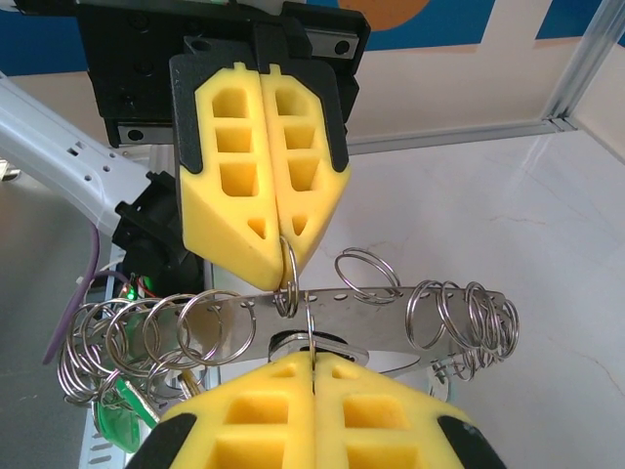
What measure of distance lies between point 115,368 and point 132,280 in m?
0.38

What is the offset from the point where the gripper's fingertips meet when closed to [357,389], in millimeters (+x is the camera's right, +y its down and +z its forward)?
(8, -4, -21)

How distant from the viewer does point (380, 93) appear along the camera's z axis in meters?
0.69

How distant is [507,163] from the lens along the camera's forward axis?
64.9 centimetres

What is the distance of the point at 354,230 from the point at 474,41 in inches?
16.20

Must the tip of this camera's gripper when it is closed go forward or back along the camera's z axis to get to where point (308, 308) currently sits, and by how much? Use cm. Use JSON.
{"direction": "forward", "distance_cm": 1.9}

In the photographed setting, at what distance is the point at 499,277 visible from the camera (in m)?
0.49

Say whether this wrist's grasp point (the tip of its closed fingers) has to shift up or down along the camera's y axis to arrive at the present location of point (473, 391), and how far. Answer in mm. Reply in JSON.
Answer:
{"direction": "down", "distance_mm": 129}

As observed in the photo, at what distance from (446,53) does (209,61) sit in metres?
0.66

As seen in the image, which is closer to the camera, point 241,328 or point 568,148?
point 241,328

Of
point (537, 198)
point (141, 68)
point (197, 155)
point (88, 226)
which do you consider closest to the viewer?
point (197, 155)

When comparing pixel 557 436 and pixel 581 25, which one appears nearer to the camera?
pixel 557 436

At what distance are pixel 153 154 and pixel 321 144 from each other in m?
0.58

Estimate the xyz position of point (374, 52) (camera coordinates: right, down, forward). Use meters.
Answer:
(0.106, -0.301, 0.630)

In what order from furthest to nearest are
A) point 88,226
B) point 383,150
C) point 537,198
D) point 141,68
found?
1. point 383,150
2. point 537,198
3. point 88,226
4. point 141,68

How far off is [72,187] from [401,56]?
543 millimetres

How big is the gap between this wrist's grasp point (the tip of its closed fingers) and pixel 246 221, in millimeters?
42

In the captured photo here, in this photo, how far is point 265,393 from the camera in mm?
72

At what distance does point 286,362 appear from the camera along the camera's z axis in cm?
8.4

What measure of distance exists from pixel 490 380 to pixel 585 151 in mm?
507

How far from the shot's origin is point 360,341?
0.12 m

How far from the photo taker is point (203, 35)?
4.85 inches

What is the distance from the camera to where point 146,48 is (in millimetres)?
122

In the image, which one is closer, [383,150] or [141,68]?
[141,68]

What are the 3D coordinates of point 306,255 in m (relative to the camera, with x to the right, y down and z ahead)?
(-0.001, 0.006, 0.110)

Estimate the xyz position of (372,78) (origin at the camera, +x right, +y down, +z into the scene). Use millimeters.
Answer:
(108, -271, 665)

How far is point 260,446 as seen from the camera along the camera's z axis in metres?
0.06
